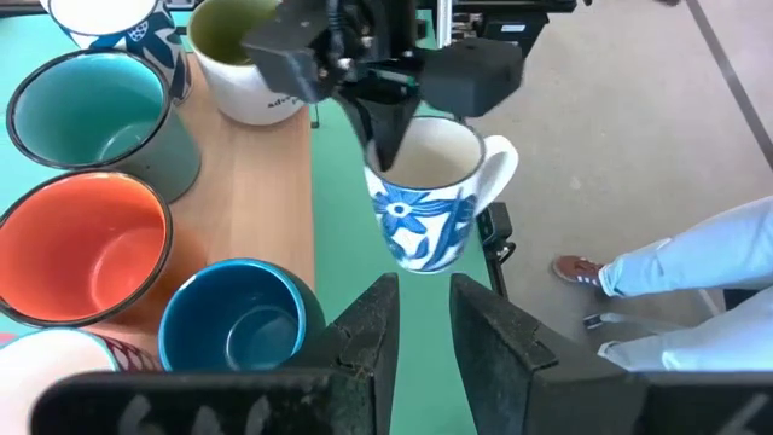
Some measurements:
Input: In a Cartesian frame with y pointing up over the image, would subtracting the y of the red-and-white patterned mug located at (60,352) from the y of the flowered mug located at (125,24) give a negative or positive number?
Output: positive
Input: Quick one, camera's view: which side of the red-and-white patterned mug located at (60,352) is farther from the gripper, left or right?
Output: left
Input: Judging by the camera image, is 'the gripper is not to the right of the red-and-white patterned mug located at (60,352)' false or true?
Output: false
